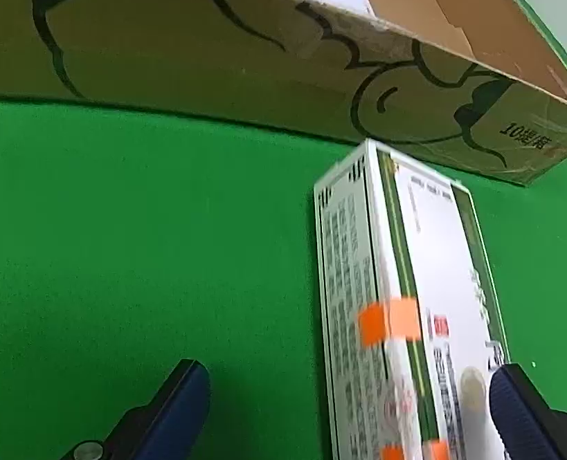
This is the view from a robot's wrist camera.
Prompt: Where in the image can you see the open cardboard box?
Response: (207, 46)

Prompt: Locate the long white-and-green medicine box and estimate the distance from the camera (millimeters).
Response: (402, 393), 105 mm

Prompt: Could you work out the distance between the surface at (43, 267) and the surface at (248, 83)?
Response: 102 mm.

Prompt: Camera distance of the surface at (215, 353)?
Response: 135 mm.

